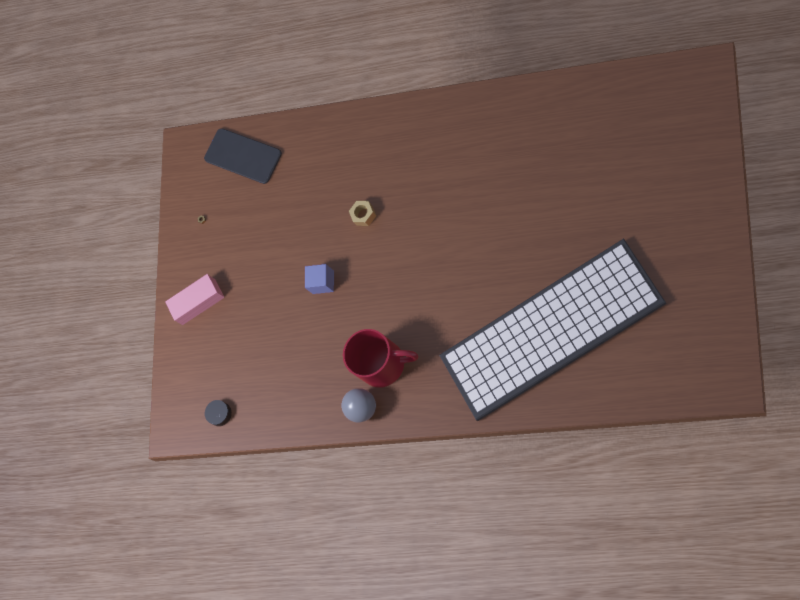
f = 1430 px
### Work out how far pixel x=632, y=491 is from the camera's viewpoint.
3.15m

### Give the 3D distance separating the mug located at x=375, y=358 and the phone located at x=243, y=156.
0.47m

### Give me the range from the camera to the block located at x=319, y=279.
2.45m

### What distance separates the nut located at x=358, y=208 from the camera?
2.50m

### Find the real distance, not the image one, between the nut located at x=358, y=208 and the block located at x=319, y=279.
0.15m

